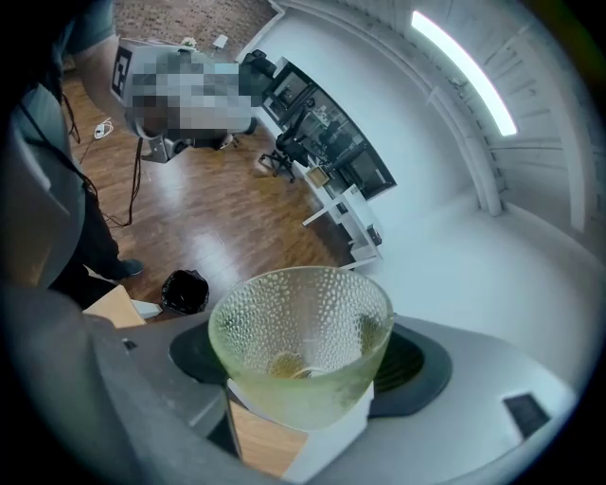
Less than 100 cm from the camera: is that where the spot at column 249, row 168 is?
No
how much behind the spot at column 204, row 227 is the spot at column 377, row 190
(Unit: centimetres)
Just about 117 cm.
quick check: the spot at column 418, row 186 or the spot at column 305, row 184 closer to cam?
Going with the spot at column 418, row 186.
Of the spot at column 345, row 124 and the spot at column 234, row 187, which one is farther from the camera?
The more distant is the spot at column 345, row 124.
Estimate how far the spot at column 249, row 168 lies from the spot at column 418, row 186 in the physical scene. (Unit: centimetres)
Estimated: 247 cm.
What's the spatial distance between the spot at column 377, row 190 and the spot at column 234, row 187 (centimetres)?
220 cm or so.
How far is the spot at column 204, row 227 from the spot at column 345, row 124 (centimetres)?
264 cm
